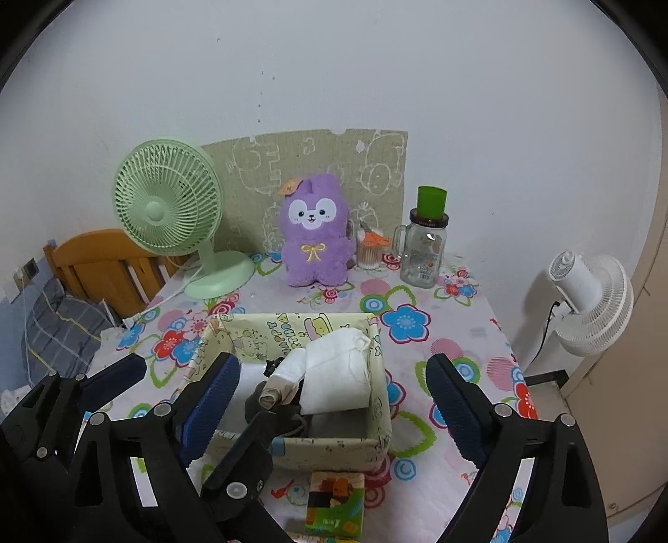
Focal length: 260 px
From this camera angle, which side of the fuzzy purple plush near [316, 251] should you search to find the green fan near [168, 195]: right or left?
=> left
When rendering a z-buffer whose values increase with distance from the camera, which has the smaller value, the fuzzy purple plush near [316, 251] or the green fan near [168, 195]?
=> the green fan
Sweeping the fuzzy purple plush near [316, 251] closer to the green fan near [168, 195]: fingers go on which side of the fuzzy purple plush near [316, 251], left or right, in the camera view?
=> right
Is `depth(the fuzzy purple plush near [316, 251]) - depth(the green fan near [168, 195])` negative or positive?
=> positive
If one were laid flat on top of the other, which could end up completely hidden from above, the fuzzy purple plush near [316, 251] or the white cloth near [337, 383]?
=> the white cloth
